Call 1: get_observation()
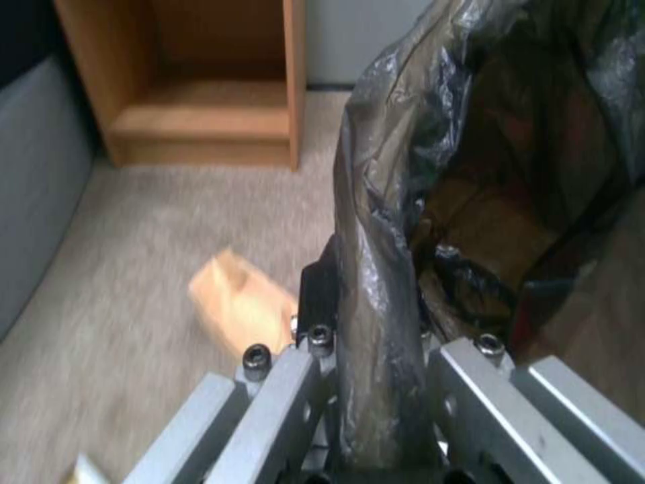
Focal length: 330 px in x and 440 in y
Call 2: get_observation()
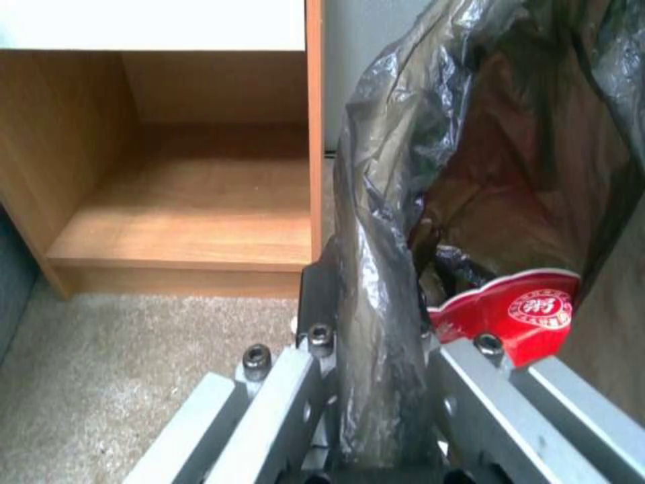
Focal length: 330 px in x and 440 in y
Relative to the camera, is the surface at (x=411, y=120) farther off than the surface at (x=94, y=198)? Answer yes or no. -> No
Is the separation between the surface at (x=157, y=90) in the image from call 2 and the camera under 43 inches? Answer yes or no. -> Yes
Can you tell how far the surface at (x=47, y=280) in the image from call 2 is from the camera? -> 20 inches
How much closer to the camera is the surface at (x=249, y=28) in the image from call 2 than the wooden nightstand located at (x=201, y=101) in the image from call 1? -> 19 inches
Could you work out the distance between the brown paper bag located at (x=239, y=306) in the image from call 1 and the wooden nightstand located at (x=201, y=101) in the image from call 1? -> 19 inches
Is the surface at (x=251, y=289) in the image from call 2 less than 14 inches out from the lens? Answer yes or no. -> No
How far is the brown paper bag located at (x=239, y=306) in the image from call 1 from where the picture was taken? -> 17 inches
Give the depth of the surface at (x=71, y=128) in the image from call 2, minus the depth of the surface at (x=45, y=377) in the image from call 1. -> 3 inches
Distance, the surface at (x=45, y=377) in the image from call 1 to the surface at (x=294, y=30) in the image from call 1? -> 21 inches
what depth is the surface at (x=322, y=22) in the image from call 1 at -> 33 inches
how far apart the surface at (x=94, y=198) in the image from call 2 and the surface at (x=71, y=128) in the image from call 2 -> 3 inches
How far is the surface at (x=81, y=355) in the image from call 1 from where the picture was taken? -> 17 inches
